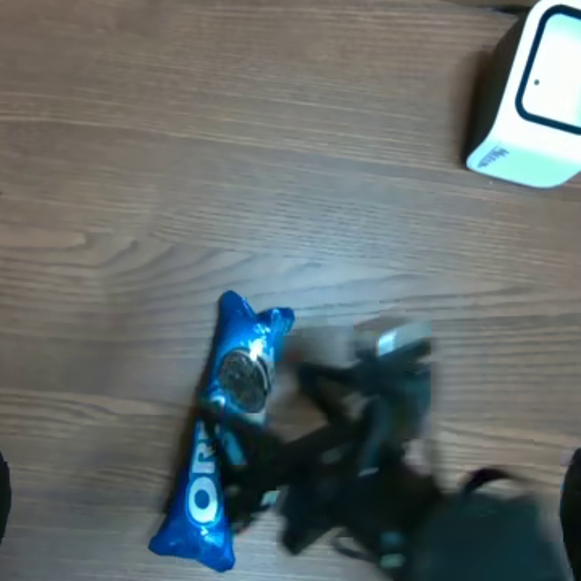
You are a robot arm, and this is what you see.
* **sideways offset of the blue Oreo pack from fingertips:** 5.6 centimeters to the left
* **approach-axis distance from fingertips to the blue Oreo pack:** 17.8 centimeters
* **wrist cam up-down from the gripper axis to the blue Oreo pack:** 23.5 centimeters down
